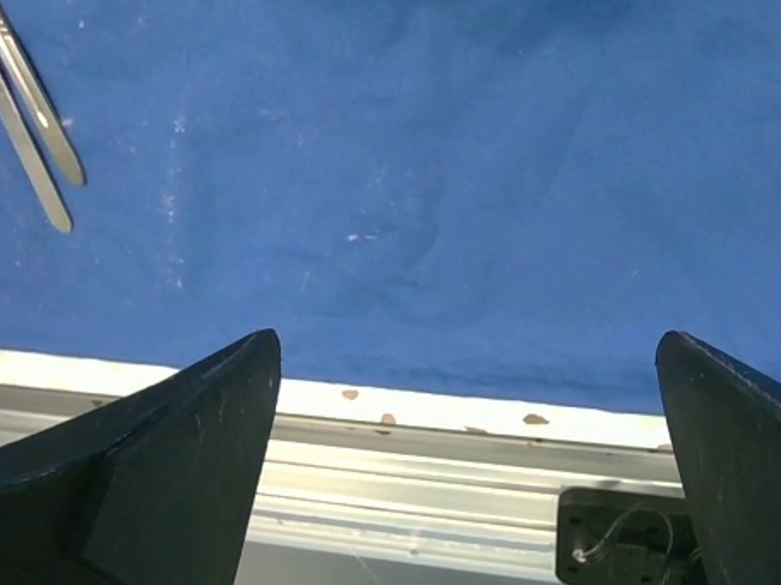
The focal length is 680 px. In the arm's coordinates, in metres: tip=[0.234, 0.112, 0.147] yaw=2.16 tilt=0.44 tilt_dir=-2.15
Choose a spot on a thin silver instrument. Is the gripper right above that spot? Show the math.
Thin silver instrument: at (17, 129)
Going straight down, the gripper lands at: (533, 159)
Gap right in the image ≈ -0.230 m
Gap up in the image ≈ 0.003 m
Image right, in the arm's axes = (cos(yaw), sin(yaw)) = (cos(2.16), sin(2.16)) = (-0.556, 0.831)
Image up, in the arm's axes = (-sin(yaw), cos(yaw)) = (-0.831, -0.556)
Move = gap right × image right + gap up × image up = -0.230 × (-0.556, 0.831) + 0.003 × (-0.831, -0.556) = (0.125, -0.193) m
Target = tip + move = (0.234, 0.112) + (0.125, -0.193) = (0.359, -0.081) m
Length of the move = √(0.125² + (-0.193)²) = 0.230 m
Lined up (within 0.02 m)? 0.230 ≥ 0.02, so no
